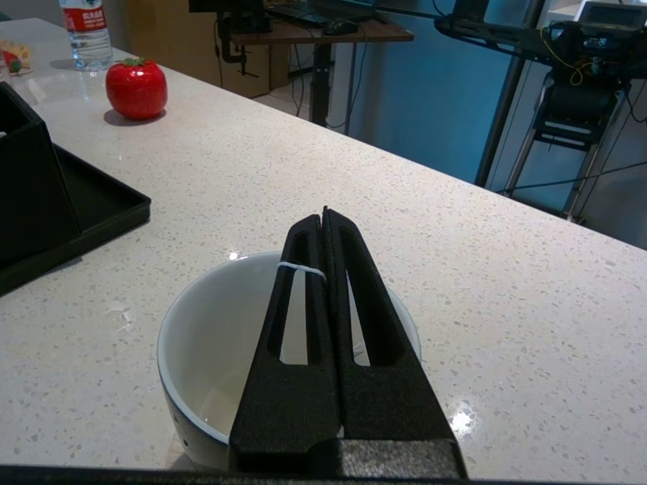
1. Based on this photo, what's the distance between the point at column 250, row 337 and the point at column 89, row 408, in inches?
Roughly 4.3 inches.
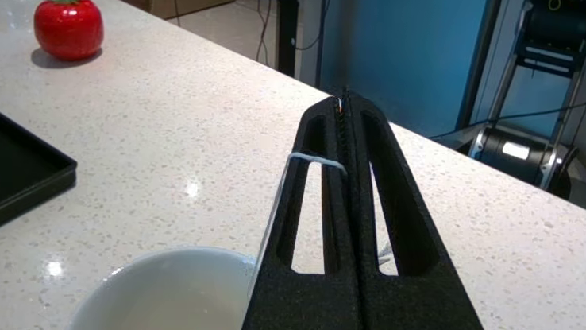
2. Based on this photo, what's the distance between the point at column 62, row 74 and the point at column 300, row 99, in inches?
Roughly 10.7 inches.
